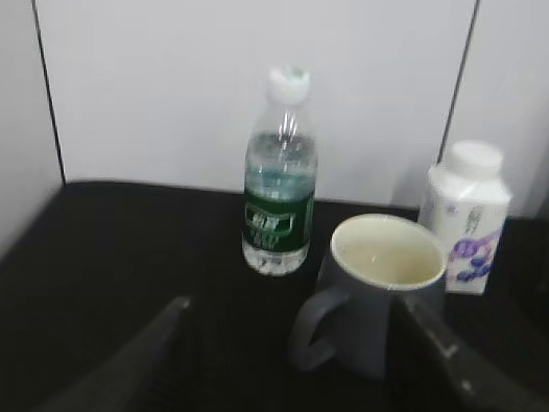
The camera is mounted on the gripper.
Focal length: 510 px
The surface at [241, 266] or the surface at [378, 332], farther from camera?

surface at [241, 266]

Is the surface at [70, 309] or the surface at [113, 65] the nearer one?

surface at [70, 309]

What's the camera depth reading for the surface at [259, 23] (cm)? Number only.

47.0

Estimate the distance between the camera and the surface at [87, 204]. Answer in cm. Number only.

51.3

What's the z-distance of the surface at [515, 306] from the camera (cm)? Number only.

41.9

